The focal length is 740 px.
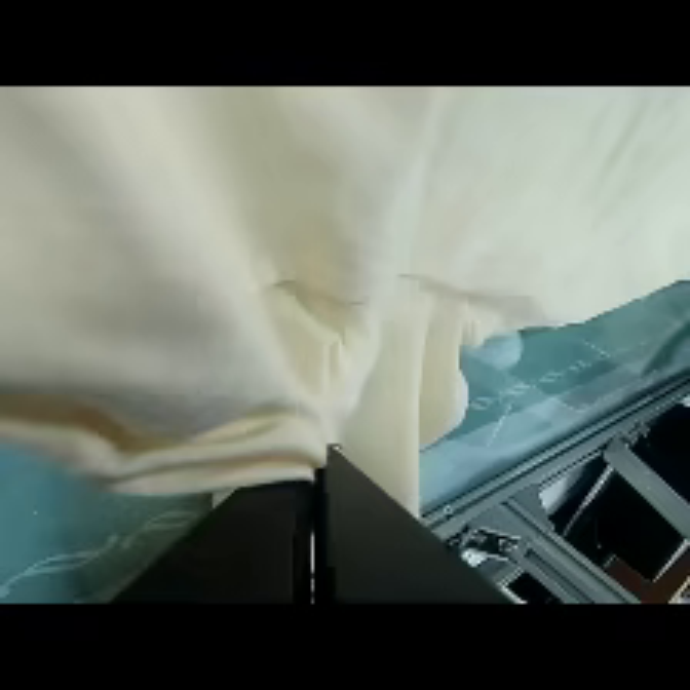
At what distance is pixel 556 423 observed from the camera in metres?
0.44

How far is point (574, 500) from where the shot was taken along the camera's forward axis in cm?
59.1

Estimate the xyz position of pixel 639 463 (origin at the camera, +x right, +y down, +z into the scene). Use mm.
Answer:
(227, 76, 530)

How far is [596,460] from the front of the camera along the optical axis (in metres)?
0.55

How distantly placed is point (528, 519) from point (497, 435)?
6.6 centimetres

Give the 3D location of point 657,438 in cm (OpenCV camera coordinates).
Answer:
(26.3, 6.4, 57.9)

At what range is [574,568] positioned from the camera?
0.40 metres

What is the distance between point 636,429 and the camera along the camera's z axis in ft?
1.83

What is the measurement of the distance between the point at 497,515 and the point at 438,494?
0.171 feet

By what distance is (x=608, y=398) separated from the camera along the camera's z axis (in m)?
0.50

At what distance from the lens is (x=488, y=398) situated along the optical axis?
34.0 centimetres

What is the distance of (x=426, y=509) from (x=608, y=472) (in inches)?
10.02

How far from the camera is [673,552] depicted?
0.55 m

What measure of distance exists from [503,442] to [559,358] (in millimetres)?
52

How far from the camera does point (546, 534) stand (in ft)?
1.35

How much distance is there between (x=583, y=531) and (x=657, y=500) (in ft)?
0.37

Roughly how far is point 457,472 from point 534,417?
0.07 m

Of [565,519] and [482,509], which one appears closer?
[482,509]

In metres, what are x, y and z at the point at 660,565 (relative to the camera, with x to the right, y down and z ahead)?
(0.264, 0.162, 0.576)
